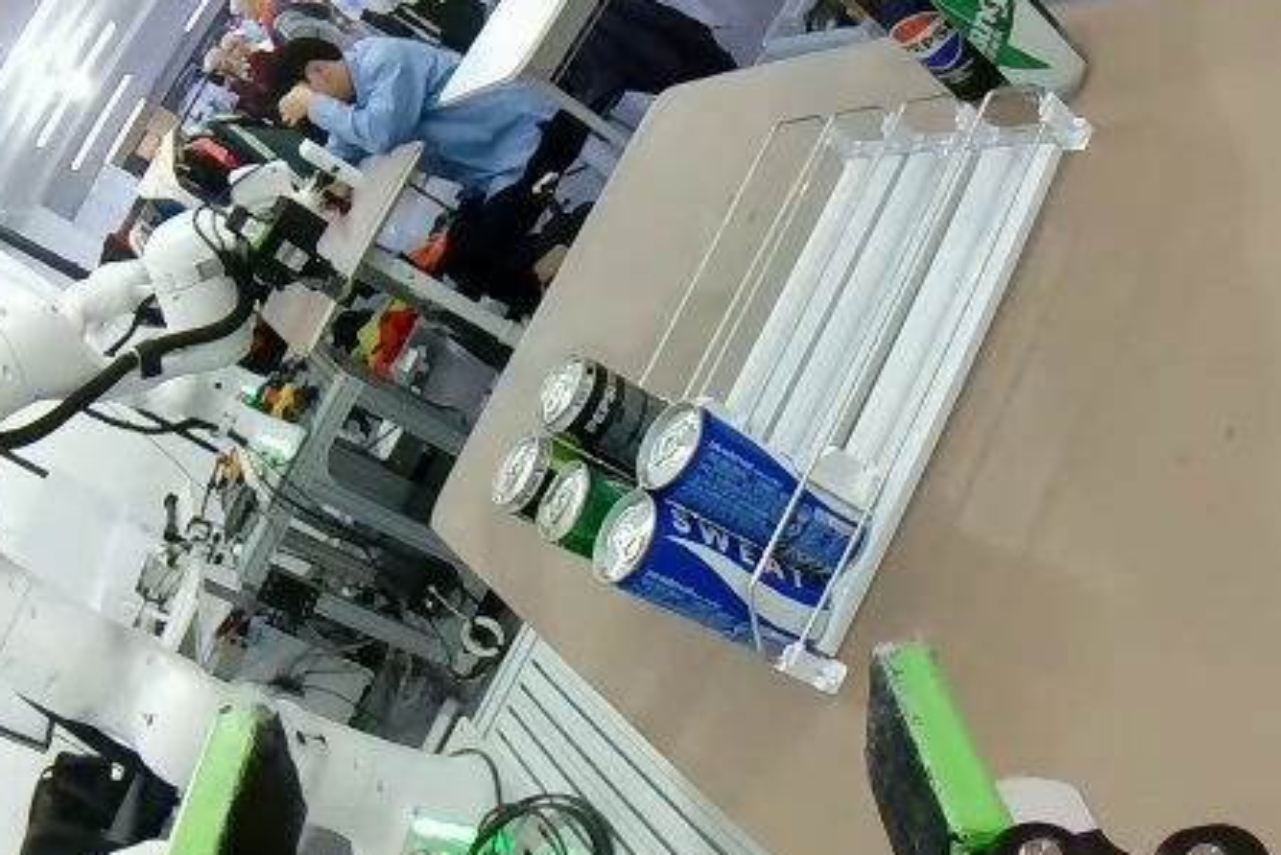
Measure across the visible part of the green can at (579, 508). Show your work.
Physical span ≈ 5.0 cm
Edges: (559, 545), (601, 470)
Apparent span = sqrt((601 - 559)^2 + (545 - 470)^2) = 86 px
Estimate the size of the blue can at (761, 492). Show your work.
Physical span ≈ 13.0 cm
Edges: (649, 435), (849, 537)
Apparent span = sqrt((849 - 649)^2 + (537 - 435)^2) = 225 px
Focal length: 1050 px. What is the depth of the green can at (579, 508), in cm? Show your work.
Distance = focal length * physical span / apparent span = 1050 * 5.0 / 86 = 61.0 cm
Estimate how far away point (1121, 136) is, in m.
0.575
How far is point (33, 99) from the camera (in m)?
4.440
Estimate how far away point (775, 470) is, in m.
0.559
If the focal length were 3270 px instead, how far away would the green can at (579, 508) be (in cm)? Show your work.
Distance = focal length * physical span / apparent span = 3270 * 5.0 / 86 = 190.1 cm
